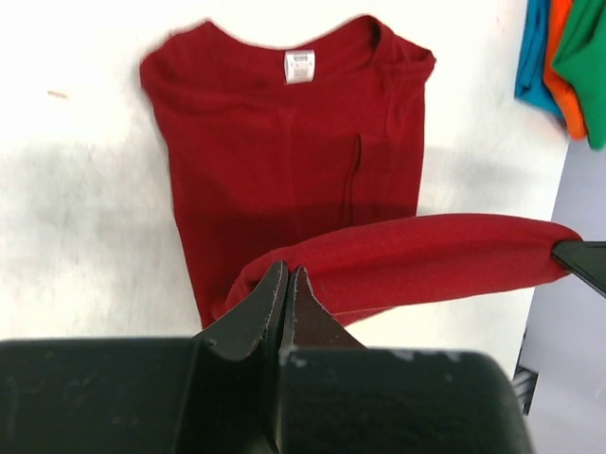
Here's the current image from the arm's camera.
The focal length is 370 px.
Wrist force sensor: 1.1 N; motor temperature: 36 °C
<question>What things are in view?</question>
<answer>Red garment, blue, orange and green cloths, white surface, black grippers</answer>
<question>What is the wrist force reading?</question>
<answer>The wrist force sensor reads 1.1 N.</answer>
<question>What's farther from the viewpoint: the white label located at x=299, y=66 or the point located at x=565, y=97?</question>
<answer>point located at x=565, y=97</answer>
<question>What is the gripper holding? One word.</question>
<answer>Garment</answer>
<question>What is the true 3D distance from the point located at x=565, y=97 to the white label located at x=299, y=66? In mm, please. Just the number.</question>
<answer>397</answer>
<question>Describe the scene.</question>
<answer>A dark red garment lies on a white surface, with part of it stretched out to the right by a black gripper. Blue, orange and green cloths sit in the top right corner. Large black gripper parts fill the bottom of the view.</answer>
